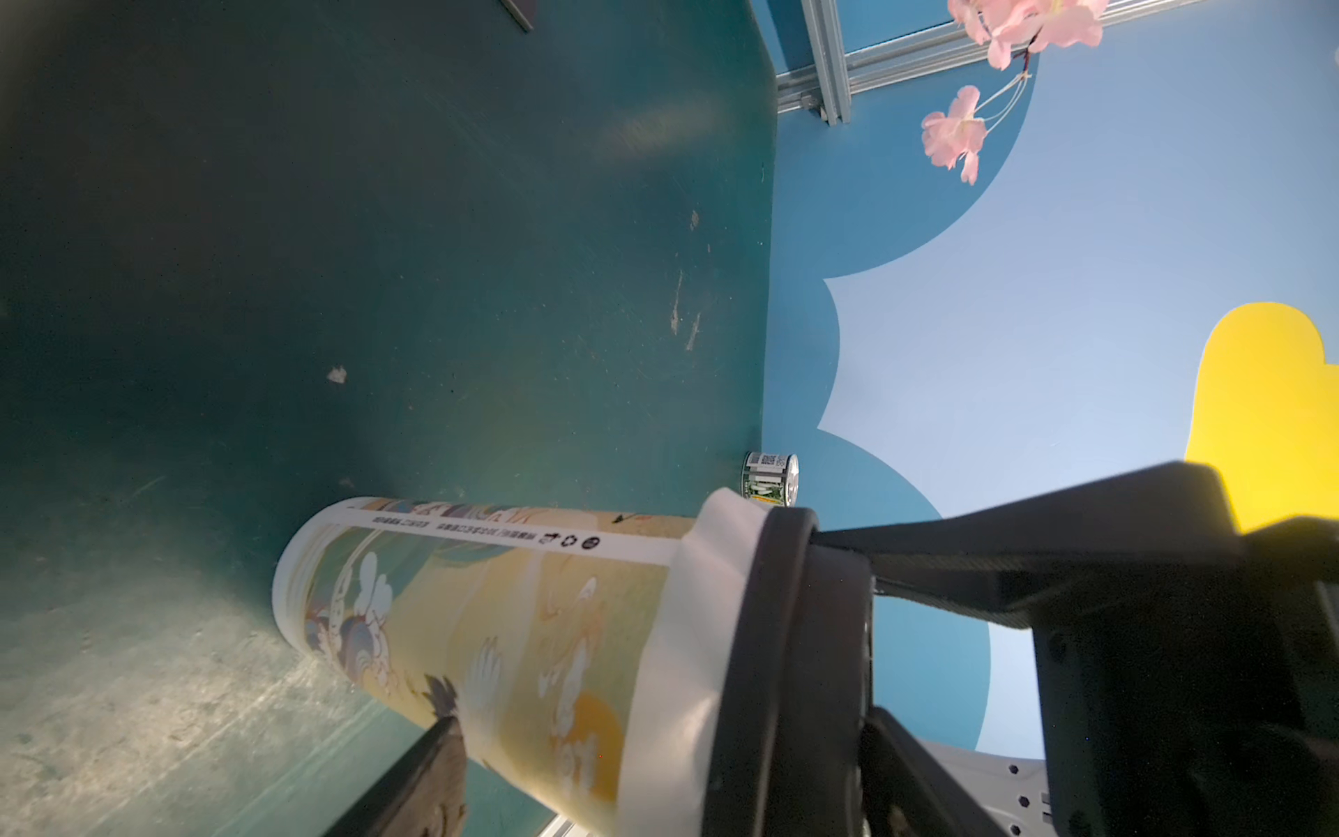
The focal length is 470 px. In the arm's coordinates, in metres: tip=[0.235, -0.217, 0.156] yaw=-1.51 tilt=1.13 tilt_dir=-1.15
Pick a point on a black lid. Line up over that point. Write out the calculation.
Black lid: at (782, 653)
Going straight down, the gripper lands at: (329, 581)
Gap right in the picture ≈ -0.002 m
Gap up in the picture ≈ 0.018 m (as if seen from straight overhead; perspective puts the point's pixel below the landing spot)
Picture right, in the arm's axes = (cos(yaw), sin(yaw)) = (cos(-1.51), sin(-1.51)) = (0.061, -0.998)
Picture up, in the arm's axes = (-sin(yaw), cos(yaw)) = (0.998, 0.061)
Move = gap right · picture right + gap up · picture up = -0.002 · (0.061, -0.998) + 0.018 · (0.998, 0.061) = (0.018, 0.003) m
Target = tip + move = (0.235, -0.217) + (0.018, 0.003) = (0.253, -0.214) m
Length of the move = √(0.018² + 0.003²) = 0.018 m
Already lined up (within 0.02 m)? 0.018 < 0.02, so yes
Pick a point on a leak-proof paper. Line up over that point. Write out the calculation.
Leak-proof paper: at (695, 653)
Going straight down, the gripper lands at: (329, 581)
Gap right in the picture ≈ -0.007 m (as if seen from straight overhead; perspective puts the point's pixel right of the landing spot)
Gap up in the picture ≈ 0.016 m (as if seen from straight overhead; perspective puts the point's pixel below the landing spot)
Picture right, in the arm's axes = (cos(yaw), sin(yaw)) = (cos(-1.51), sin(-1.51)) = (0.061, -0.998)
Picture up, in the arm's axes = (-sin(yaw), cos(yaw)) = (0.998, 0.061)
Move = gap right · picture right + gap up · picture up = -0.007 · (0.061, -0.998) + 0.016 · (0.998, 0.061) = (0.016, 0.008) m
Target = tip + move = (0.235, -0.217) + (0.016, 0.008) = (0.251, -0.209) m
Length of the move = √(0.016² + 0.008²) = 0.018 m
Already lined up (within 0.02 m)? 0.018 < 0.02, so yes
